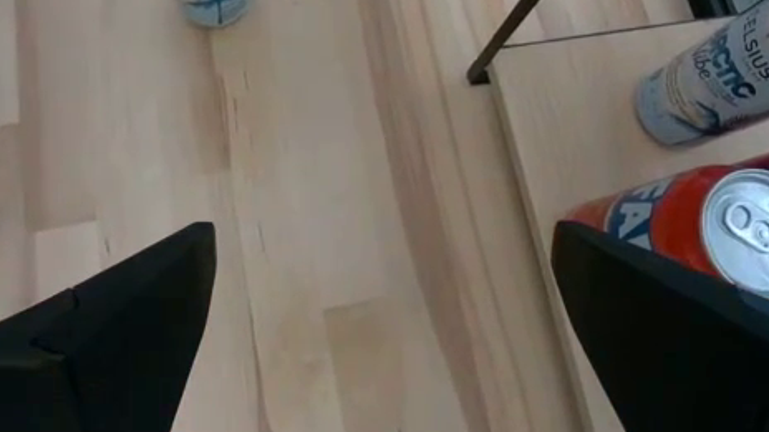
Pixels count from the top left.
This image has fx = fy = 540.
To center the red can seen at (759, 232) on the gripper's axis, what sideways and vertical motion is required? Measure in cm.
15.9 centimeters right / 5.2 centimeters down.
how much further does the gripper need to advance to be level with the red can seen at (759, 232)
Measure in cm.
9.4 centimeters.
